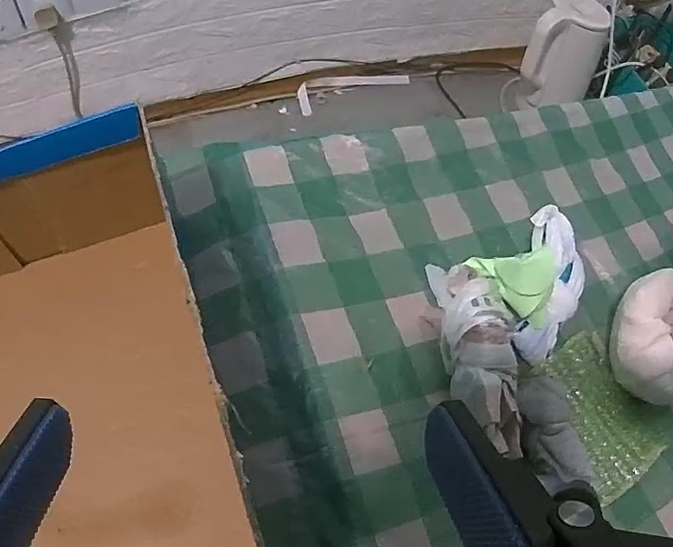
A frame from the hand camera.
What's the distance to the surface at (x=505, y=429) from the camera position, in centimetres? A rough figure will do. 27
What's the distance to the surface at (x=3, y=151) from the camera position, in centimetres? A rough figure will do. 26
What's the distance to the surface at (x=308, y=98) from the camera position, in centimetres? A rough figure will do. 96
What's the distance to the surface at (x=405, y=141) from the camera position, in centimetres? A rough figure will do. 40
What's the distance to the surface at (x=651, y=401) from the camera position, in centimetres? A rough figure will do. 30
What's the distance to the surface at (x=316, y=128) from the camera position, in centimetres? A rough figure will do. 93
